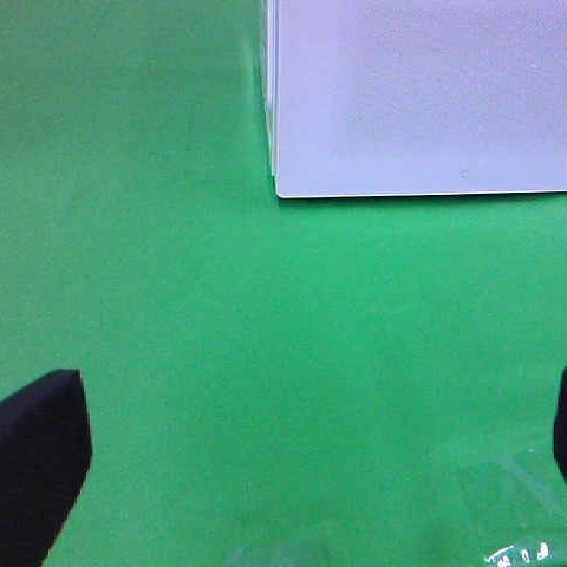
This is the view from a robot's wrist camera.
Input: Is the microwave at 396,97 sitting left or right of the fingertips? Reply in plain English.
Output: Hmm, right.
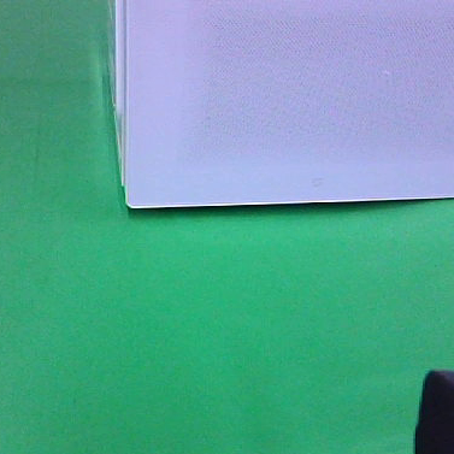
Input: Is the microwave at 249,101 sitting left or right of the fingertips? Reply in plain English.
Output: Hmm, right.
